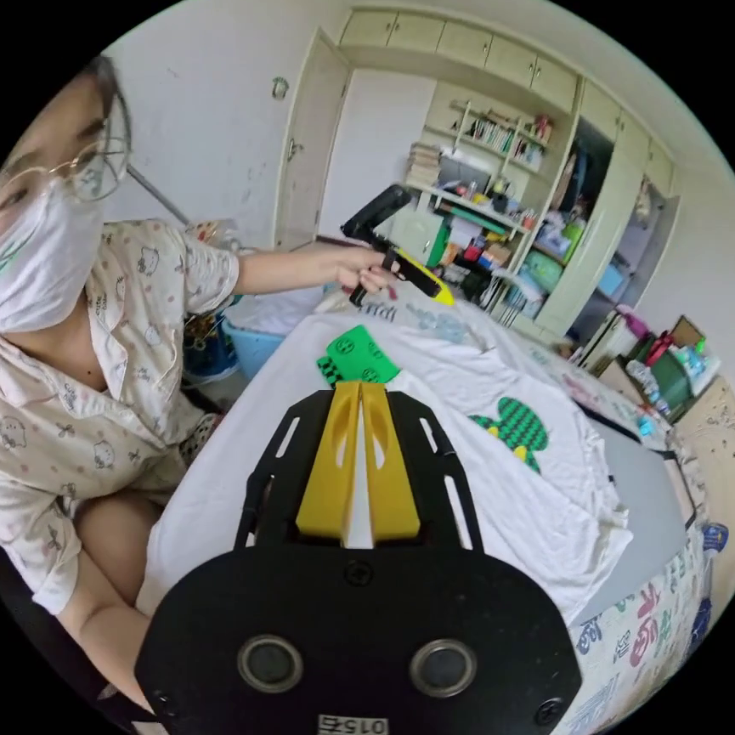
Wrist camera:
Q: Find the distance between the spot at (396, 234) and the camera.
A: From where the picture was taken, the spot at (396, 234) is about 2.737m away.
Q: Guess how far the spot at (262, 433) is from the lens.
A: The spot at (262, 433) appears at a camera distance of 0.343m.
Q: which is deeper the spot at (397, 371) or the spot at (426, 254)
A: Comparing the spot at (397, 371) with the spot at (426, 254), the object at greater depth is the spot at (426, 254).
Q: Give the depth of the spot at (258, 446) relative to the camera.
A: Looking through the camera, the spot at (258, 446) is about 0.325m away.
